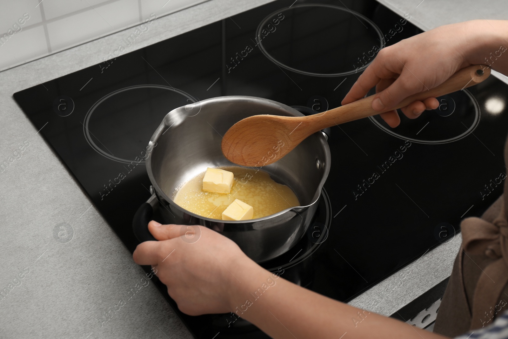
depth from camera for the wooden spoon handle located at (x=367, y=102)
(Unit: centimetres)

63.2

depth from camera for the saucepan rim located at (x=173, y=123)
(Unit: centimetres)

66.7

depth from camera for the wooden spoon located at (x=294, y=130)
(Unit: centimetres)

64.3

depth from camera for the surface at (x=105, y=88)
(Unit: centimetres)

79.0

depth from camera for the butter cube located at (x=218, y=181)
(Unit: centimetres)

68.5

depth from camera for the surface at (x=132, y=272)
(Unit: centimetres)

61.4

